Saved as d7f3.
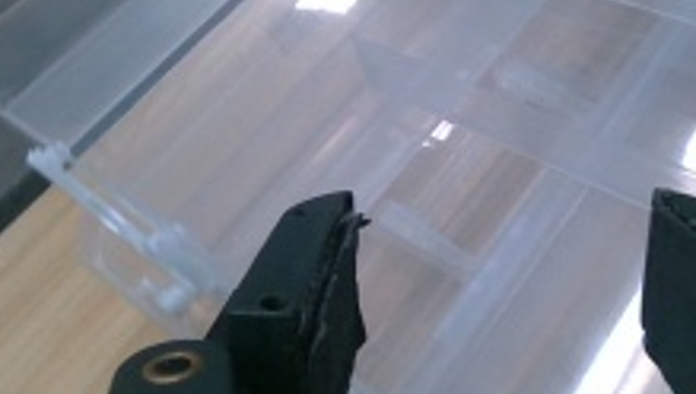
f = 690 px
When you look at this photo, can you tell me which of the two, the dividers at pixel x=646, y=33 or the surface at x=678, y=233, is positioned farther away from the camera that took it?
dividers at pixel x=646, y=33

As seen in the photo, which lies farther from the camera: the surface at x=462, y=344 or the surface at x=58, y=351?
surface at x=58, y=351

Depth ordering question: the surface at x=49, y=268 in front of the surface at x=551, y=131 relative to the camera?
No.

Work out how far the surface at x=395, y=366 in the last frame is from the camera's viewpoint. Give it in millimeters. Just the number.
318

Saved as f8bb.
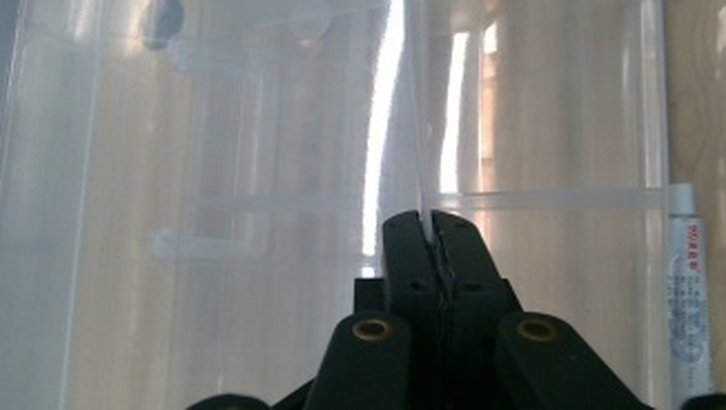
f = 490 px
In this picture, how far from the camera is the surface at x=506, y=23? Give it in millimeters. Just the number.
301

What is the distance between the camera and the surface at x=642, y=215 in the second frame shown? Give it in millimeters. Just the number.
258

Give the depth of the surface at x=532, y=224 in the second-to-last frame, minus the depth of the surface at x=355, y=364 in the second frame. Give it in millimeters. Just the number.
272

